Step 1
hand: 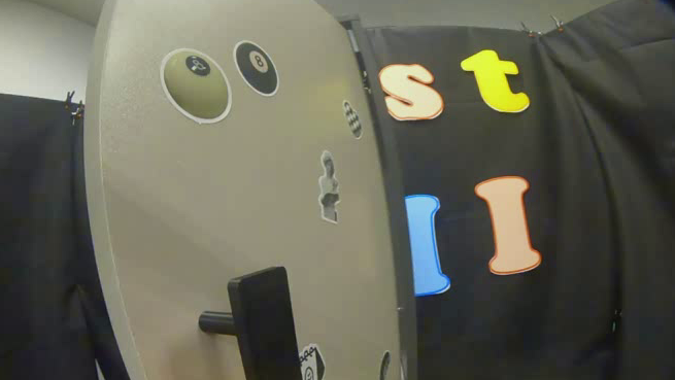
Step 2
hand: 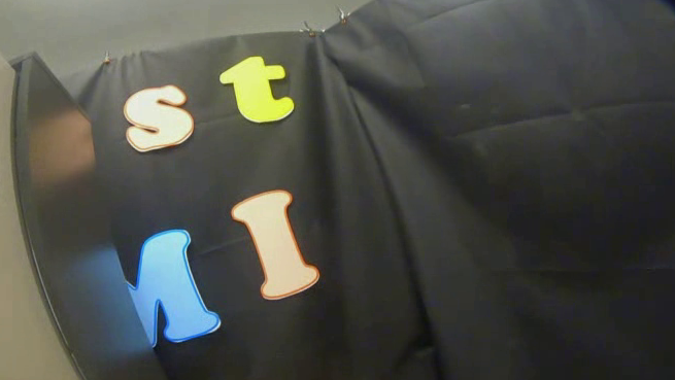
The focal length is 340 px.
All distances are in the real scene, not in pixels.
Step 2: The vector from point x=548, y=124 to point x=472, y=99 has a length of 19.1 centimetres.
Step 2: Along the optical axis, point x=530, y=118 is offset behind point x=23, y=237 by 37.6 centimetres.
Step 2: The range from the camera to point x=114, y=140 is 72.9 centimetres.
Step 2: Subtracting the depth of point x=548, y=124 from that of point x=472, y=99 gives 13.2 centimetres.
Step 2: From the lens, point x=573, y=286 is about 51.9 centimetres away.
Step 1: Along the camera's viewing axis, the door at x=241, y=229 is 15.6 centimetres out.
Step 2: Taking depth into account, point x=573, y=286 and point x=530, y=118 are 39.4 centimetres apart.
